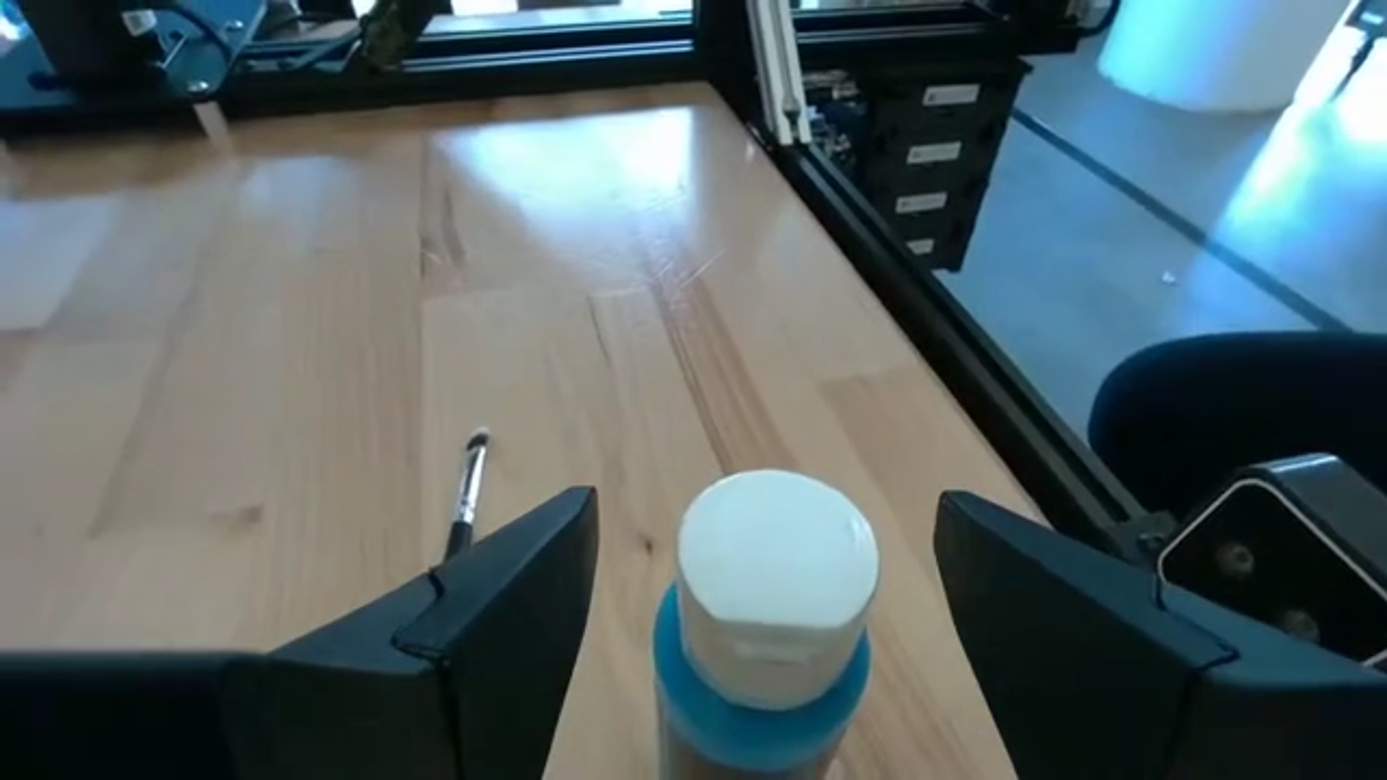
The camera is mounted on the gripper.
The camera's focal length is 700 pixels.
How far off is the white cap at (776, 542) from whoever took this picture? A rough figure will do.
Approximately 4 inches.
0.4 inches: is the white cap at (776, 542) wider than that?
yes
